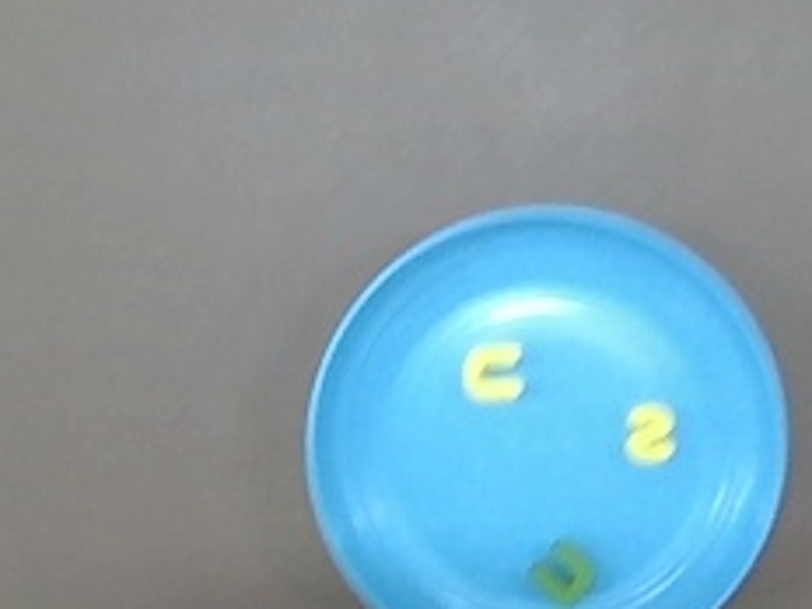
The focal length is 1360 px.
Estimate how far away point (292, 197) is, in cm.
57.7
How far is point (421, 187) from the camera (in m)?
0.57
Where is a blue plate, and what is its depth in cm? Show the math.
Position in the image: (547, 404)
Endpoints: (306, 444), (785, 444)
Span in pixels = 785 - 306 = 479 px
True span ≈ 19.8 cm
Depth = focal length × true span / span in pixels = 1360 × 19.8 / 479 = 56.2 cm
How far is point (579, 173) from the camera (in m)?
0.57
